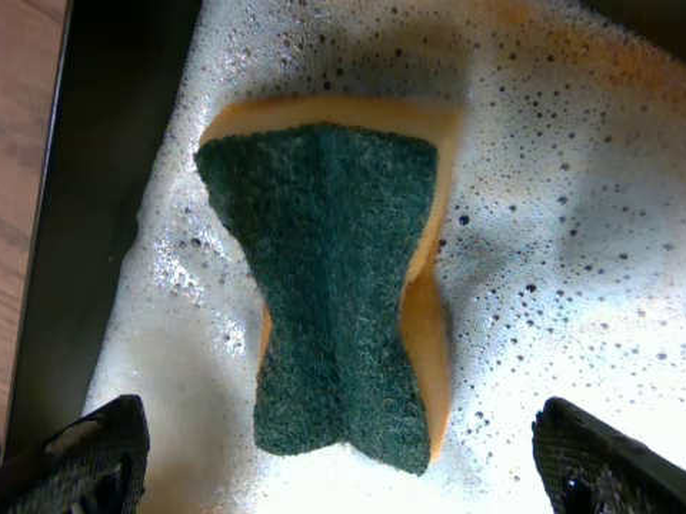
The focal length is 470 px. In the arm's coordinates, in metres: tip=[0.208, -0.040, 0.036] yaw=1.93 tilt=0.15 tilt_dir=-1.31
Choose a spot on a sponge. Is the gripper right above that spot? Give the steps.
Sponge: pixel (337, 286)
Going straight down, the gripper lands at: (345, 372)
Error right in the image ≈ -0.002 m
Error up in the image ≈ 0.022 m
Image right, in the arm's axes = (cos(yaw), sin(yaw)) = (cos(1.93), sin(1.93)) = (-0.352, 0.936)
Image up, in the arm's axes = (-sin(yaw), cos(yaw)) = (-0.936, -0.352)
Move = error right × image right + error up × image up = -0.002 × (-0.352, 0.936) + 0.022 × (-0.936, -0.352) = (-0.020, -0.010) m
Target = tip + move = (0.208, -0.040) + (-0.020, -0.010) = (0.188, -0.050) m
Distance to move = √((-0.020)² + (-0.010)²) = 0.022 m
Lined up (within 0.02 m)? 0.022 ≥ 0.02, so no
